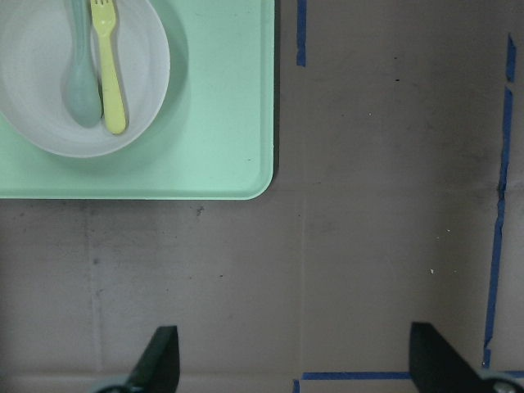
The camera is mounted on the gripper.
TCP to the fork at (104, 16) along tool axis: 264 millimetres
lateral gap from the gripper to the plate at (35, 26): left: 260 millimetres
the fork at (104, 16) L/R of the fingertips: left
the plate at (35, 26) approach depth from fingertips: 268 millimetres
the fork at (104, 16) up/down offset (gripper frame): up: 223 millimetres
